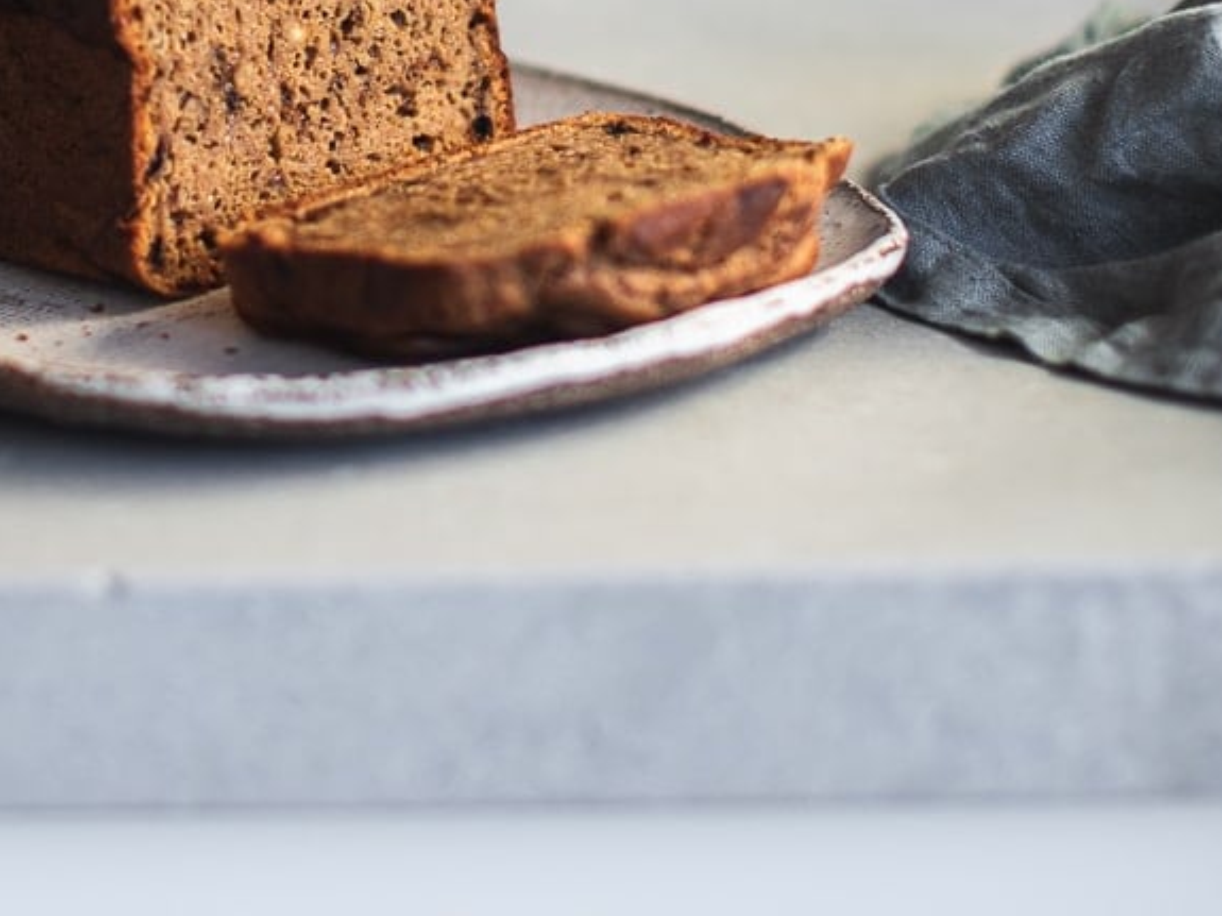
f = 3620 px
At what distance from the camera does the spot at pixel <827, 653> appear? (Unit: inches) 23.2 in
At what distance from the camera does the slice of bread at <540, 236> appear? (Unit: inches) 25.5 in
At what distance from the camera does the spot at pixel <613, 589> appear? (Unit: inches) 23.2 in
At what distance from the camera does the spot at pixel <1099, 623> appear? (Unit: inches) 23.2 in
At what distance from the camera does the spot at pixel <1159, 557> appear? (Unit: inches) 23.2 in
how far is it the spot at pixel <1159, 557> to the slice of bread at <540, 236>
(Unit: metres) 0.123 m
